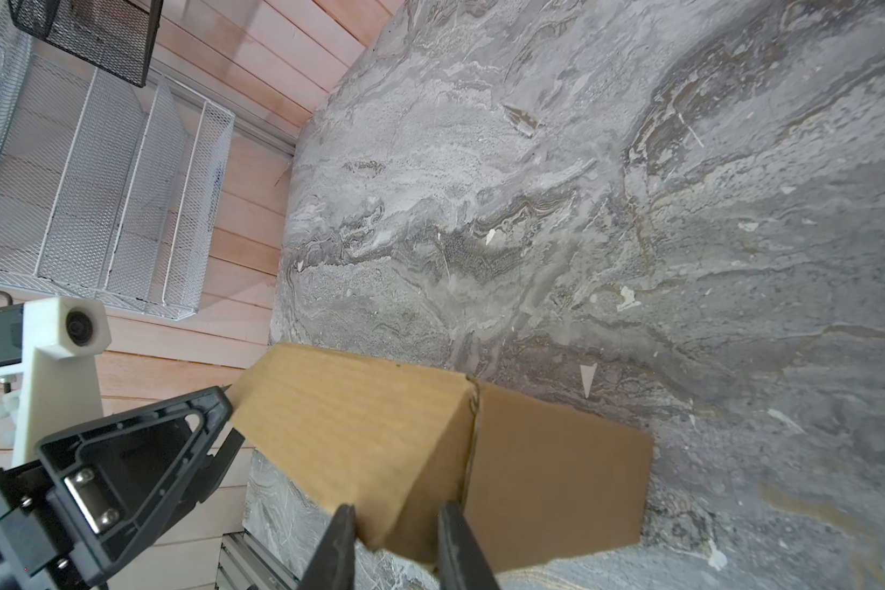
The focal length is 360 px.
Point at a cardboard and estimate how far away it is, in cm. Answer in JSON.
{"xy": [387, 436], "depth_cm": 10.8}
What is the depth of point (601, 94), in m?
0.25
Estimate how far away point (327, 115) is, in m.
0.64
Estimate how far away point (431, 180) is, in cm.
37.7
